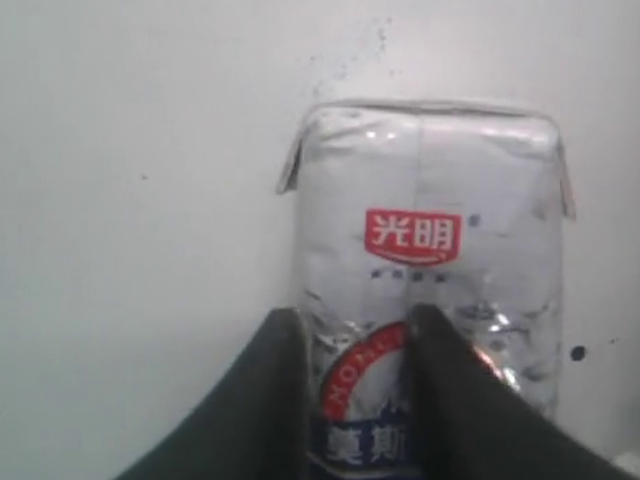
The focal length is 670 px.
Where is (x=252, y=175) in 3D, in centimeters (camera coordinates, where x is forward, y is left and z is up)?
(15.9, 1.6, 1.5)

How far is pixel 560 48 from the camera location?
156 mm

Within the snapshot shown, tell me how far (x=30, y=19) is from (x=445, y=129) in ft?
0.301

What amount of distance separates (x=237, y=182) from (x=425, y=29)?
57 mm

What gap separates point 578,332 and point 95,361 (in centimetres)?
12.5

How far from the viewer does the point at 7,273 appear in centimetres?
16.1

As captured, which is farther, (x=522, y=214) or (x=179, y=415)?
(x=179, y=415)

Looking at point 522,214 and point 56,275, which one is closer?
point 522,214

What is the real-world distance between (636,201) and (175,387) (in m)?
0.127

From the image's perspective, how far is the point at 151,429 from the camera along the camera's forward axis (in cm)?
17.8

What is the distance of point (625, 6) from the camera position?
154 mm

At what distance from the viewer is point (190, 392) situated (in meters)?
0.176

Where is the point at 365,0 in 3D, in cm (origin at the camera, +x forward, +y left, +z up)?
(14.8, -1.0, 5.4)

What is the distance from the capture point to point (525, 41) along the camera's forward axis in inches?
6.08

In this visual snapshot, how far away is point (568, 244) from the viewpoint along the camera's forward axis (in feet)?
0.565

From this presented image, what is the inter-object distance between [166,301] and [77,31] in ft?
0.217

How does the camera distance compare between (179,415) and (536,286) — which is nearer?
(536,286)

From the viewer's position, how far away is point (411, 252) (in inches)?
4.98

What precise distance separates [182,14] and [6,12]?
36 millimetres

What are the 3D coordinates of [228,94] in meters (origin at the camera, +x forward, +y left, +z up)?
(0.152, 0.021, 0.034)

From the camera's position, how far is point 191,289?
0.167m
